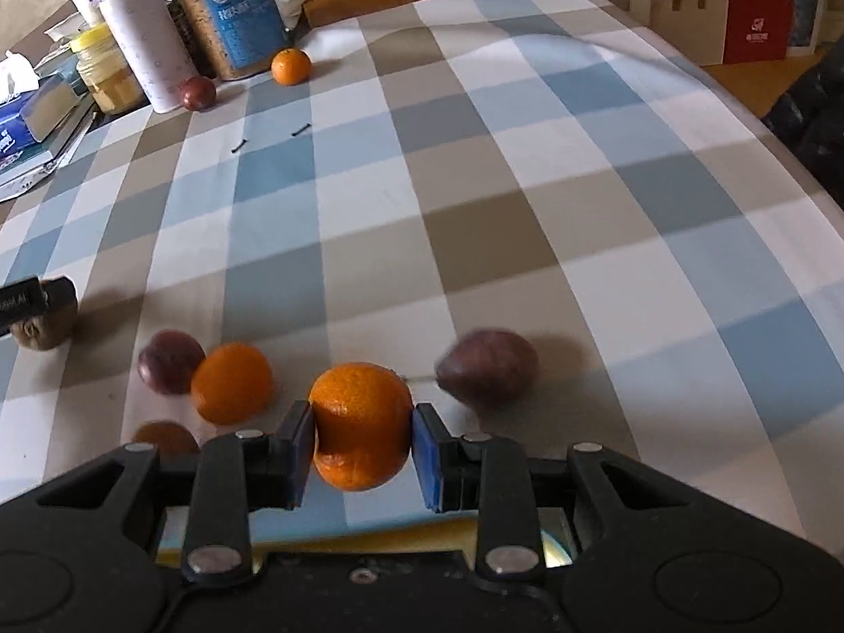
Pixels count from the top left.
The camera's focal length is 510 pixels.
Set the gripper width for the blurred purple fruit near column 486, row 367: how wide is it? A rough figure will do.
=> 4 cm
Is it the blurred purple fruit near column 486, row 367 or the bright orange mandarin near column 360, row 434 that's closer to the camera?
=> the bright orange mandarin
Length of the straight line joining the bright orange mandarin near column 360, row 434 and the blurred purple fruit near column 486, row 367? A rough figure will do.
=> 8 cm
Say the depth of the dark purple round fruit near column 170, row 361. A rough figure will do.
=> 24 cm
